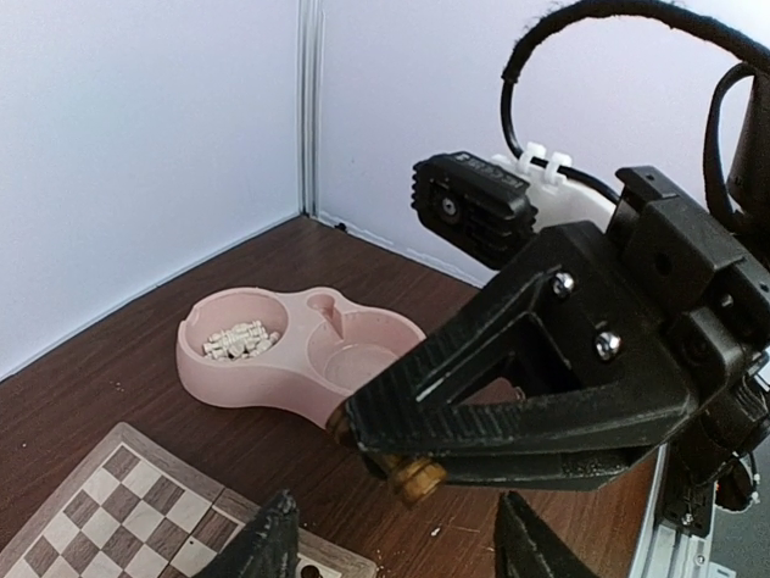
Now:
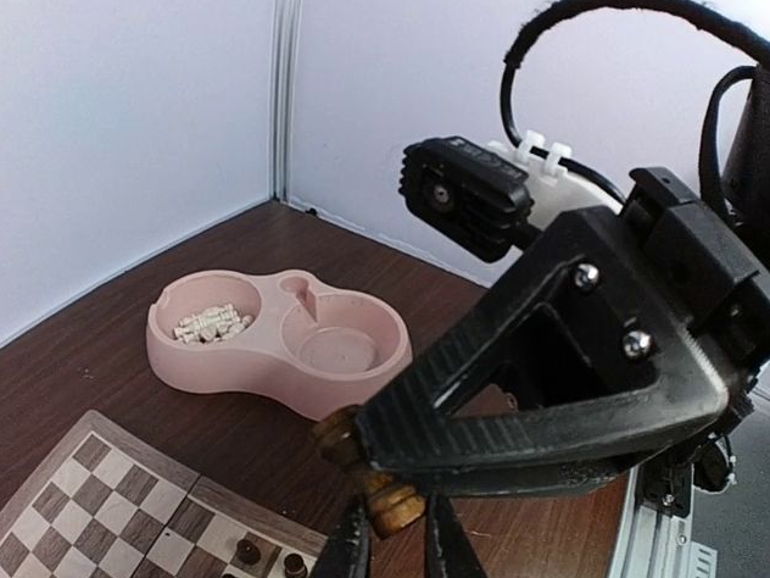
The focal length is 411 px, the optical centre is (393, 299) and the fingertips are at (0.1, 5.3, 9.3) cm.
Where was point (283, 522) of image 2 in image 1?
[303, 534]
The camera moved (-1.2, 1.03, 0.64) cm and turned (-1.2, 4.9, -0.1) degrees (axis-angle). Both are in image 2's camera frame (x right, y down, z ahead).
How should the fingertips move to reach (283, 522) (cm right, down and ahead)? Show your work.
Match in image 1: (303, 534)
Lens distortion: too large to triangulate
Depth ≈ 27.3 cm
Right of the camera ≈ -8.4 cm
Down from the camera ≈ 16.8 cm
Offset = (right, down, depth) − fingertips = (-8.4, 16.8, 27.3) − (0.1, 5.3, 9.3) = (-8.5, 11.5, 18.0) cm
Between the fingers? no
